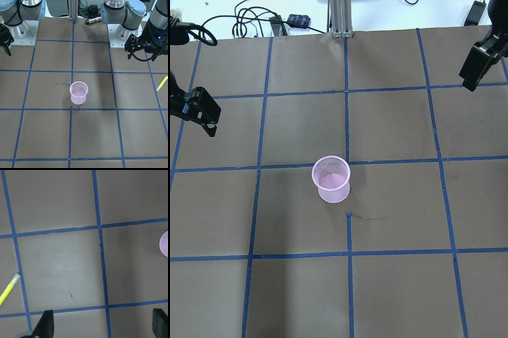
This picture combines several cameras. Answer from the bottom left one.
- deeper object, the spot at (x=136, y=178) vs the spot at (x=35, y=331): the spot at (x=136, y=178)
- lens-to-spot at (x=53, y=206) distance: 18 inches
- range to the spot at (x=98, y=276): 19 inches
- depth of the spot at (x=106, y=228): 18 inches
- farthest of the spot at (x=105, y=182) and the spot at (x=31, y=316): the spot at (x=31, y=316)
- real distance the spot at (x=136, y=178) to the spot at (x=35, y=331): 17 inches
